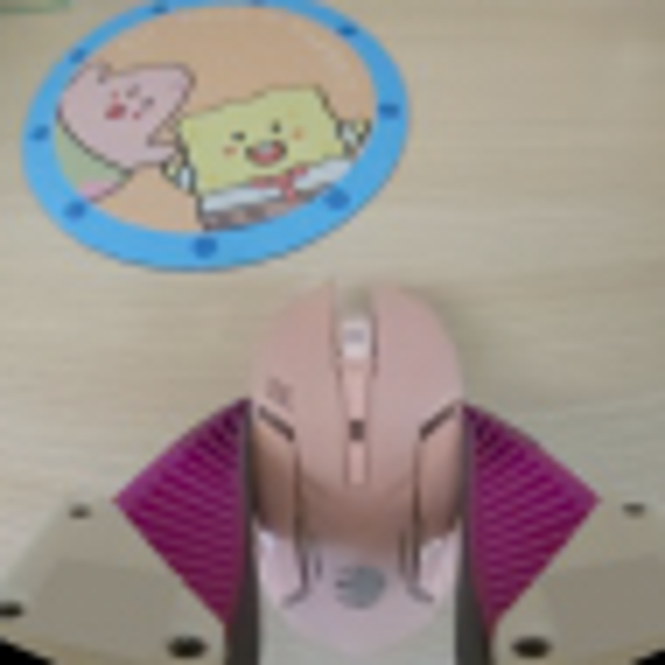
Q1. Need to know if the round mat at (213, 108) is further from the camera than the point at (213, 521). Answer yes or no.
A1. yes

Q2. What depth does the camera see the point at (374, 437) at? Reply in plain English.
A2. About 140 millimetres.

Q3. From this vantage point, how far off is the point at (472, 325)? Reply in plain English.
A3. The depth is 260 millimetres.

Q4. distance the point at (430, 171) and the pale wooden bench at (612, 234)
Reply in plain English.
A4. approx 98 millimetres

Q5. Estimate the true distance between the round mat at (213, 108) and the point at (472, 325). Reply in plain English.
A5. approx 178 millimetres

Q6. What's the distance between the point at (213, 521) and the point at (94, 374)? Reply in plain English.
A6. Just about 155 millimetres.

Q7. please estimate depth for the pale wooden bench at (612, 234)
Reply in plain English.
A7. 281 millimetres or so.

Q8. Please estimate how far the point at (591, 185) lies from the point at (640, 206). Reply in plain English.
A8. Somewhere around 29 millimetres.

